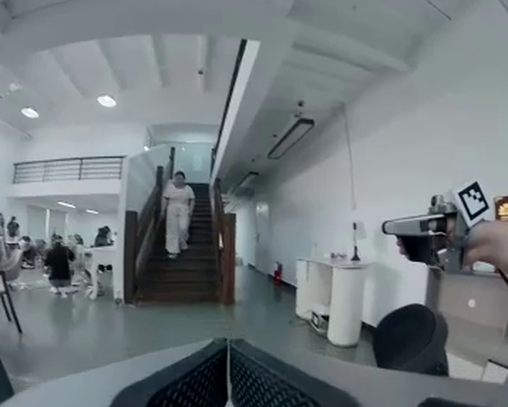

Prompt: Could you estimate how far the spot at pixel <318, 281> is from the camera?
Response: Roughly 2.31 meters.

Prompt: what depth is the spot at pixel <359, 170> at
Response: The spot at pixel <359, 170> sits about 2.38 meters away.

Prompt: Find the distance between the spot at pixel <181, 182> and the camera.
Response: About 3.60 meters.

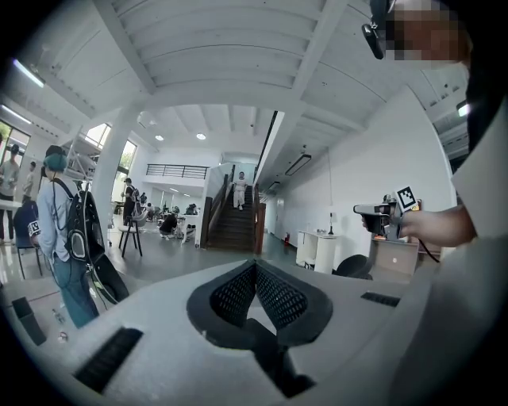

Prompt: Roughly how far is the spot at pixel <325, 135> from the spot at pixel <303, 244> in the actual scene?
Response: Around 2.28 meters.

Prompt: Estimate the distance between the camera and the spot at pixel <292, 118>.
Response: 1.47 meters, roughly.

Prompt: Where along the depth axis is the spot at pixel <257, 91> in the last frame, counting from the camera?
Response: Looks like 1.20 meters.

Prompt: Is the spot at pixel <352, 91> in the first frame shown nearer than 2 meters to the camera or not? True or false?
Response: false

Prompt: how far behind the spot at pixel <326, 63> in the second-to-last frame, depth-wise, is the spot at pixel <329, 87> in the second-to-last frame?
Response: Depth difference is 0.37 meters.

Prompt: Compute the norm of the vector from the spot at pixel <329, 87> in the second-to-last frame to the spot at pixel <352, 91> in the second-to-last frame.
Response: roughly 0.30 meters

